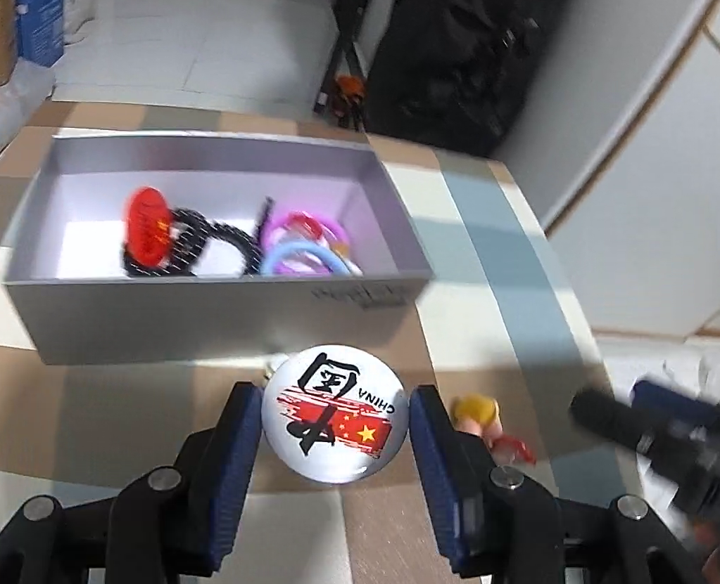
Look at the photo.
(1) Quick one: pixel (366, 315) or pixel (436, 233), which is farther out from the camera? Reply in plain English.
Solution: It's pixel (436, 233).
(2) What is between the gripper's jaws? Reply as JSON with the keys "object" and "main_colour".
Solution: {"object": "round badge", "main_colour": "white"}
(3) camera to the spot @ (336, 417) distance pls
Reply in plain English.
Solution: 11.6 centimeters.
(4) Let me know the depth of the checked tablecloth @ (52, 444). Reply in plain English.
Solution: Approximately 14.2 centimeters.
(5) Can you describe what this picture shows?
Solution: A gripper holds a round white badge with a red flag design above a checked cloth, in front of an open grey box with hair ties and other small items in it.
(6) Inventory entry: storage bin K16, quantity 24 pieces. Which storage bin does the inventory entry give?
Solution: Bin K16
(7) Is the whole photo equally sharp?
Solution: No, the badge at the front is fairly clear, but some other parts, such as the dark object at the right edge, are blurry.
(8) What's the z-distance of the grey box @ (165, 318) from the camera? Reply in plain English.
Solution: The grey box @ (165, 318) sits about 15.9 centimeters away.
